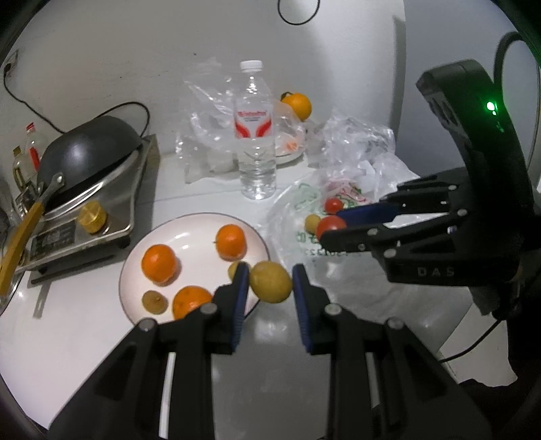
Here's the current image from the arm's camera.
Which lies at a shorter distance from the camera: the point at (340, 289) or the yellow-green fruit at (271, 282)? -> yellow-green fruit at (271, 282)
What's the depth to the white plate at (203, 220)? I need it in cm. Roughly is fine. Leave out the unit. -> 27
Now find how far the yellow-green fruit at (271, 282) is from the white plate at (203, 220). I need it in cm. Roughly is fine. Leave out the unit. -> 19
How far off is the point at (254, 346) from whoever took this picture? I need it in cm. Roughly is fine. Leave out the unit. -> 17
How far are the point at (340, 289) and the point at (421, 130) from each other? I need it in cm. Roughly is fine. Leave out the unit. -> 62
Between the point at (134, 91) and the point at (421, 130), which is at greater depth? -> point at (421, 130)
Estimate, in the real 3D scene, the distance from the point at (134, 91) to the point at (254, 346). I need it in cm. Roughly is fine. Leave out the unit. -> 66
